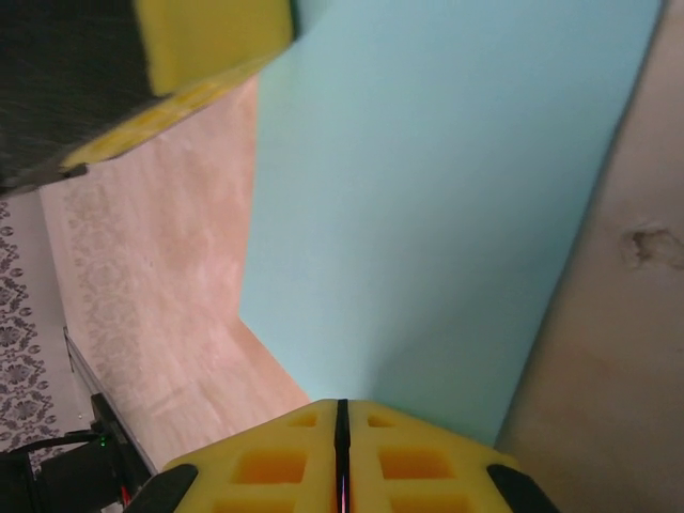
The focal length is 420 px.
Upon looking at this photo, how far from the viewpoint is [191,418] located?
0.232m

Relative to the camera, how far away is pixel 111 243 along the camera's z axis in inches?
11.76

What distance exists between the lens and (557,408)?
73 millimetres

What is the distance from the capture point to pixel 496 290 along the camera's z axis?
0.077 meters

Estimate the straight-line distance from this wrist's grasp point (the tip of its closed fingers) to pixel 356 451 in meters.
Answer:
0.026

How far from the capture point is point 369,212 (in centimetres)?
9.8

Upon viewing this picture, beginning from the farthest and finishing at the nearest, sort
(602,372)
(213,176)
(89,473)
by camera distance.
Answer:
(89,473)
(213,176)
(602,372)

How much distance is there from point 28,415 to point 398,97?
2.542 ft

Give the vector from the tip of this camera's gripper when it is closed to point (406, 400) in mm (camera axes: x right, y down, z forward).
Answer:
(15, -2, 7)

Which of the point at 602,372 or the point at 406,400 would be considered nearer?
the point at 602,372

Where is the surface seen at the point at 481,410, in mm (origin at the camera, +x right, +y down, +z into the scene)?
(28, 30, 85)

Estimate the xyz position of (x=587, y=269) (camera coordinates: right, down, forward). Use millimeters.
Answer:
(38, 1, 65)

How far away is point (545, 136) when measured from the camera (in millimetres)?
66

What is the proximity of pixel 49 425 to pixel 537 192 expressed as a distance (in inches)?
31.76

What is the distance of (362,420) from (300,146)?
71 mm

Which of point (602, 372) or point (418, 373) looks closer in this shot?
point (602, 372)

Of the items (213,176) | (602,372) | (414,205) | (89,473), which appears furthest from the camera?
(89,473)

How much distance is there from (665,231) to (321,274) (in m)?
0.078

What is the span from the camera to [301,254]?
122 millimetres

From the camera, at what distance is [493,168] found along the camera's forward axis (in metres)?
0.073

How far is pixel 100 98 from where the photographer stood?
3.11 inches

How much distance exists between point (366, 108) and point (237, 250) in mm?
79

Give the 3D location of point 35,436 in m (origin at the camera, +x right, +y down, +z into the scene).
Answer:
(-0.471, 0.270, 0.639)

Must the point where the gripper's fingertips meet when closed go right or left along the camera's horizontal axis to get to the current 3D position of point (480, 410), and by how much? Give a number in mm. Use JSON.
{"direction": "right", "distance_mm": 27}

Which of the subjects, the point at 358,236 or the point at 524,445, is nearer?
the point at 524,445

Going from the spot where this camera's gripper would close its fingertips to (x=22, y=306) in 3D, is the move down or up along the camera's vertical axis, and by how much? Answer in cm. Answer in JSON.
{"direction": "down", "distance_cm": 2.9}
